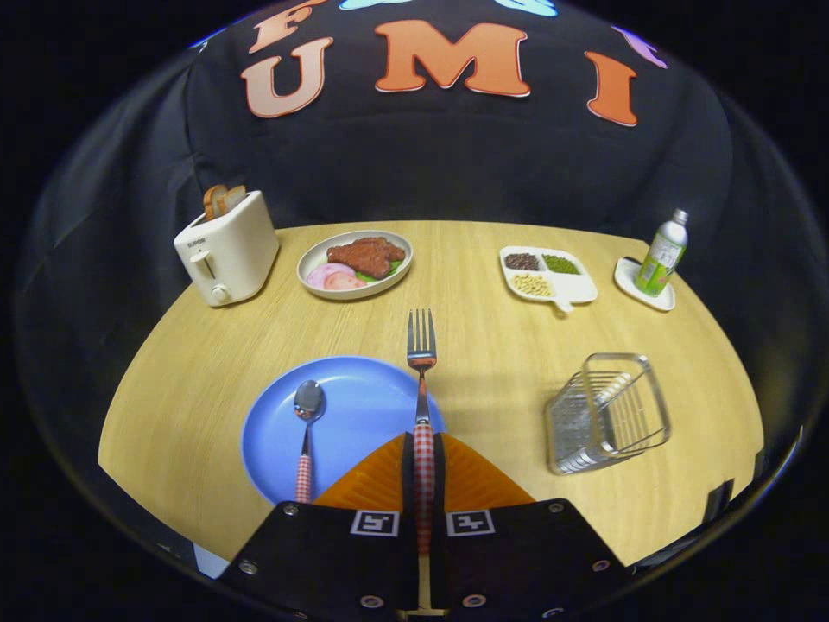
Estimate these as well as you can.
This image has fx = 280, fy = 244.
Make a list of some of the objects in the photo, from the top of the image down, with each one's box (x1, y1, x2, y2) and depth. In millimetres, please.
1. white toaster: [174, 191, 279, 307]; 366 mm
2. round white plate: [296, 230, 413, 300]; 506 mm
3. cooked meat: [326, 243, 391, 279]; 466 mm
4. white divided tray: [499, 246, 598, 313]; 403 mm
5. white saucer: [614, 257, 675, 312]; 451 mm
6. metal wire basket: [545, 353, 670, 474]; 255 mm
7. blue plate: [241, 357, 418, 504]; 285 mm
8. spoon with checkered handle: [294, 380, 325, 503]; 277 mm

